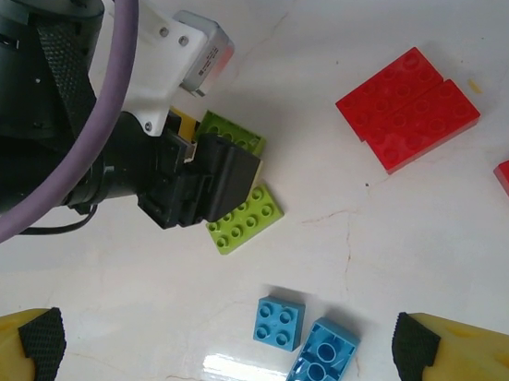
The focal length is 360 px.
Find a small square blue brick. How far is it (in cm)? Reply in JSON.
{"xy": [279, 320], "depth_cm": 26.6}
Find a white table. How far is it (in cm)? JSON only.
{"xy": [373, 254], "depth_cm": 26.0}
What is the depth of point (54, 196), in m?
0.115
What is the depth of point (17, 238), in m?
0.465
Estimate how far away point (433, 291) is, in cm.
24.0
